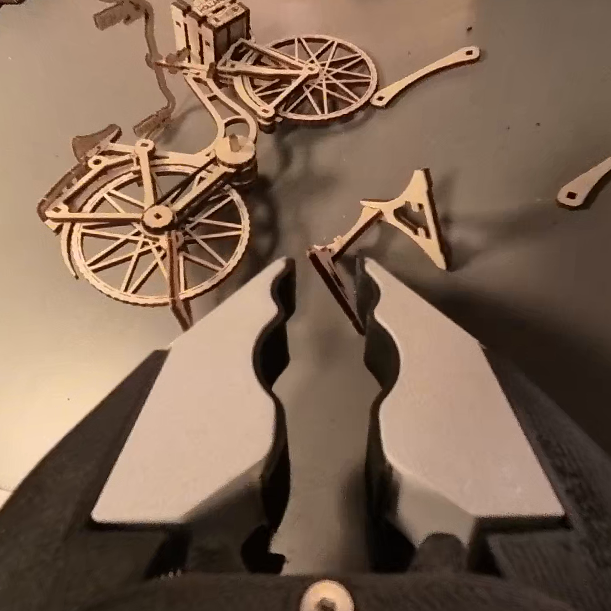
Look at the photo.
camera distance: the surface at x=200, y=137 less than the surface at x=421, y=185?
no
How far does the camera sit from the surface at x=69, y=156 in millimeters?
268 mm
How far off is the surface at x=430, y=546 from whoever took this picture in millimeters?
59 mm
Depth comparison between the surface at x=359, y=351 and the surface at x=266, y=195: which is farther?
the surface at x=266, y=195
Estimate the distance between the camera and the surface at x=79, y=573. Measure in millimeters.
59 mm
